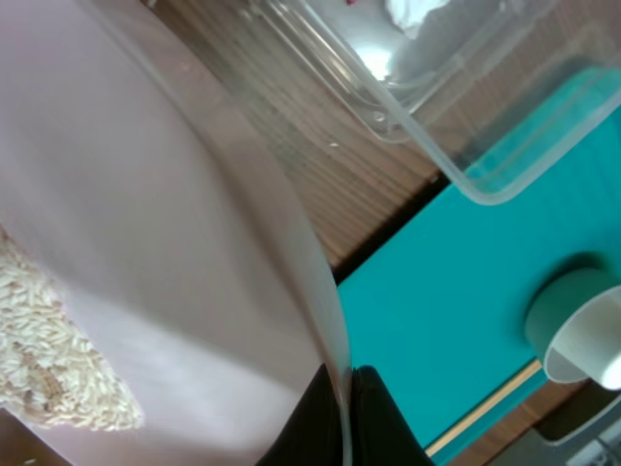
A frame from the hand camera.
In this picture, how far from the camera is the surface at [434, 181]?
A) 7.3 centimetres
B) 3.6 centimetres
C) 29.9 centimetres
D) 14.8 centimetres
C
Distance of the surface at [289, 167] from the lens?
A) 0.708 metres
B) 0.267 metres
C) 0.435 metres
B
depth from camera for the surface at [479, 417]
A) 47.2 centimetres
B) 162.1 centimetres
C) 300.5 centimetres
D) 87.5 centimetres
A
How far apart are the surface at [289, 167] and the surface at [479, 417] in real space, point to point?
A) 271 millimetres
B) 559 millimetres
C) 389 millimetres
C
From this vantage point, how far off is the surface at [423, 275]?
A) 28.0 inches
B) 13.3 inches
B
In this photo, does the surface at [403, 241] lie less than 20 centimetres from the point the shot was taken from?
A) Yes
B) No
B
